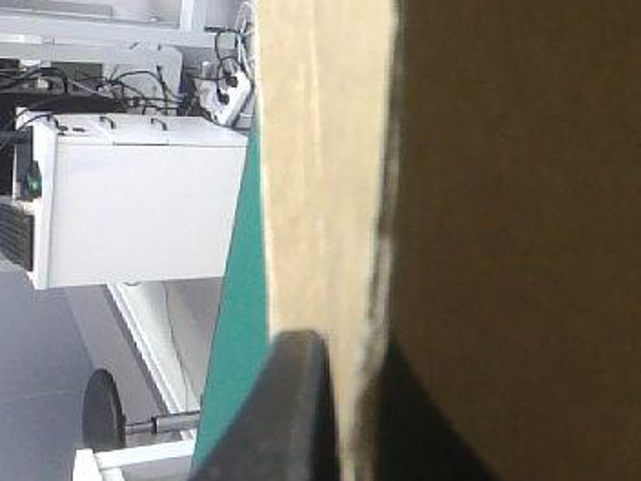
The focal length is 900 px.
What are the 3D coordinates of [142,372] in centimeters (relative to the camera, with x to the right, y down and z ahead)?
(-62.2, 45.9, 323.2)

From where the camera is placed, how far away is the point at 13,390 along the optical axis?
3192mm

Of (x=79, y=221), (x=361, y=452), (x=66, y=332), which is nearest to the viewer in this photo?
(x=361, y=452)

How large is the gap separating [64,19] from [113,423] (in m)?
1.19

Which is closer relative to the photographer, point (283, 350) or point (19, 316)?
point (283, 350)

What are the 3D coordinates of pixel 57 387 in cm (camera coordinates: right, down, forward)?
(-92.6, 51.1, 326.1)

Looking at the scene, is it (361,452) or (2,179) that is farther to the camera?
(2,179)

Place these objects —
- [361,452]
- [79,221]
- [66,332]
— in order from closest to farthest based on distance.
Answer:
[361,452] → [79,221] → [66,332]

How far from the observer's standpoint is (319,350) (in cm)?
10.9

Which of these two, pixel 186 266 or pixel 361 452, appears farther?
pixel 186 266

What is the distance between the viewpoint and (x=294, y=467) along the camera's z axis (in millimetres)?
85

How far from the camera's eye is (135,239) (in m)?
2.29

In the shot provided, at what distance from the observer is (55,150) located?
2.12m

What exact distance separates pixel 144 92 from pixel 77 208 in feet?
2.28

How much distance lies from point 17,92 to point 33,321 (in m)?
1.18

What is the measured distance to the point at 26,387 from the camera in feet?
10.59

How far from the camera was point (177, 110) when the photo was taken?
269.5cm

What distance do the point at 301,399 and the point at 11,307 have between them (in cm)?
371.4

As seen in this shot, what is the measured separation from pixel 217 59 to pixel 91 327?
143.8cm

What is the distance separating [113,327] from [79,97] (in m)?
1.08

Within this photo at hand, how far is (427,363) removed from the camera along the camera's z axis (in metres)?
0.11

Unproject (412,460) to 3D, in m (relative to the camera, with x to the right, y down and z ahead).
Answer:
(0.008, 0.020, 0.085)

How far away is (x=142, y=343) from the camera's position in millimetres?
3303
